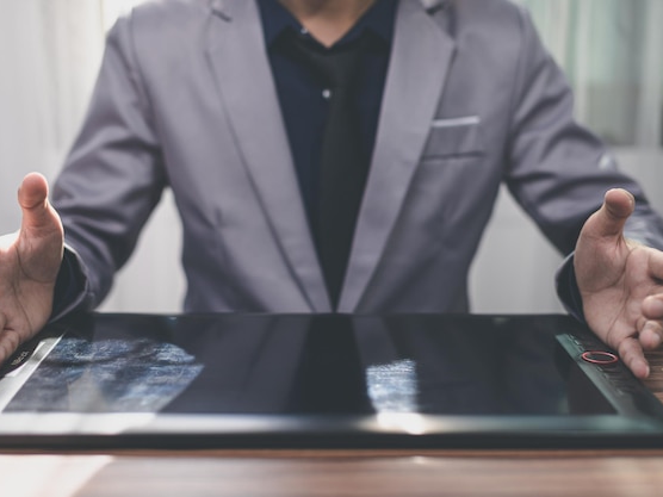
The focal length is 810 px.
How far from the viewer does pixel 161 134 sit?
3.67 feet

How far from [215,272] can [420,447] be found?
2.22 ft

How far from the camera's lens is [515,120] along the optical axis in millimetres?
1161

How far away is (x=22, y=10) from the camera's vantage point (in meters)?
1.79

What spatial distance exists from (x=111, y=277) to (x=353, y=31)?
47 centimetres

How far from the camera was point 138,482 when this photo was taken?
0.44 meters

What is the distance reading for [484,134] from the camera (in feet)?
3.74

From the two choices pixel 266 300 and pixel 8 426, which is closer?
pixel 8 426

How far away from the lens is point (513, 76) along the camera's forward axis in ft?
3.77

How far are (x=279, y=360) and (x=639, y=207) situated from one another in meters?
0.57

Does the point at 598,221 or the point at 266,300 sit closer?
the point at 598,221

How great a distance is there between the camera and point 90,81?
5.96 ft

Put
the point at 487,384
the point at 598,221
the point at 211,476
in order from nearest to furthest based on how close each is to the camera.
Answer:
the point at 211,476 → the point at 487,384 → the point at 598,221

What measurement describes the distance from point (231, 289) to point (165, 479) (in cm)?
67

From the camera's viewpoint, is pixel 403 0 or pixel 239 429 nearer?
pixel 239 429

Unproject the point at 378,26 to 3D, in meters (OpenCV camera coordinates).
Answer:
(0.07, -0.31, 1.13)

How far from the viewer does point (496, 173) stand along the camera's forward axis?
3.81ft

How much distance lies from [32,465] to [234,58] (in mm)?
738

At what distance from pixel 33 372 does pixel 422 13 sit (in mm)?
774

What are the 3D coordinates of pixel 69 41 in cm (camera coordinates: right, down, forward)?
(-58, -46, 179)

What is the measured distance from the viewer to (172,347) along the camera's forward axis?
2.08 ft

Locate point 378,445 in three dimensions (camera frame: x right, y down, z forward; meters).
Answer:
(0.03, 0.12, 0.48)

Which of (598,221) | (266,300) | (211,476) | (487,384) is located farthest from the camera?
(266,300)
